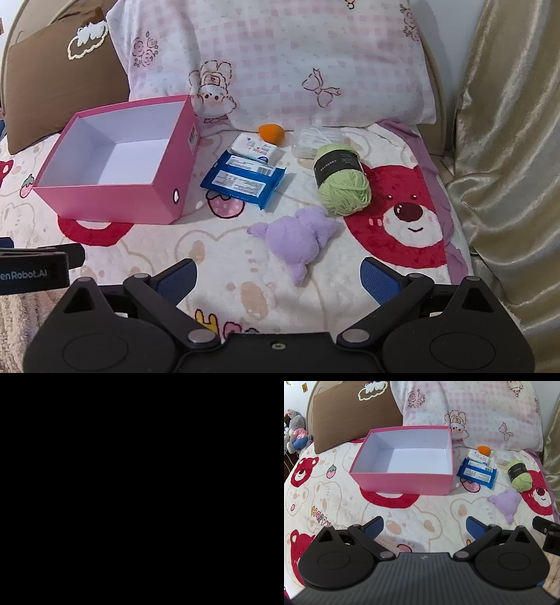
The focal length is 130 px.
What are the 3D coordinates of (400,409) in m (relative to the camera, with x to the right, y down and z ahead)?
(-0.095, -0.333, 0.458)

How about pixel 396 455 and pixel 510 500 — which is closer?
pixel 510 500

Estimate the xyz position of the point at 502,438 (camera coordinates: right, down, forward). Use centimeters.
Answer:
(31.9, -20.7, 42.6)

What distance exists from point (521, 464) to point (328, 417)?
2.948 feet

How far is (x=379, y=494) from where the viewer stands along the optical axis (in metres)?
0.408

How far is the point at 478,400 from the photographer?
0.375 meters

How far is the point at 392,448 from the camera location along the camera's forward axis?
504 mm

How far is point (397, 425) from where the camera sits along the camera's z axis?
0.538 metres

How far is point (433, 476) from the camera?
0.313m

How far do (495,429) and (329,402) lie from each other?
0.808 meters

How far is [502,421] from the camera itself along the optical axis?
395 mm

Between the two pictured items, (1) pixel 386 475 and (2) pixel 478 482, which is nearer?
(1) pixel 386 475

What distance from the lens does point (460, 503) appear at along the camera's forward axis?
375mm

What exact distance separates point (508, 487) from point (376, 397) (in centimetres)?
63.7

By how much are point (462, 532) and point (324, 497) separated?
1.723ft

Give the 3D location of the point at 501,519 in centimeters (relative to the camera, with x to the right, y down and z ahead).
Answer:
(22.9, 9.2, 32.3)

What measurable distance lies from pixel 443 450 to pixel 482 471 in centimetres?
17.0

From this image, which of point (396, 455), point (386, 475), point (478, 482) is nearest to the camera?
point (386, 475)

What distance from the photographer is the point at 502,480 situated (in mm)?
400

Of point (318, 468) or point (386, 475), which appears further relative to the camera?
point (318, 468)

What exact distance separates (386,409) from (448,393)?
0.875ft

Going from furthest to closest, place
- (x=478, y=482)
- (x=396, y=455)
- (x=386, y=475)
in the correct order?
(x=396, y=455) > (x=478, y=482) > (x=386, y=475)

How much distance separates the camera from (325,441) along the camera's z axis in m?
0.541
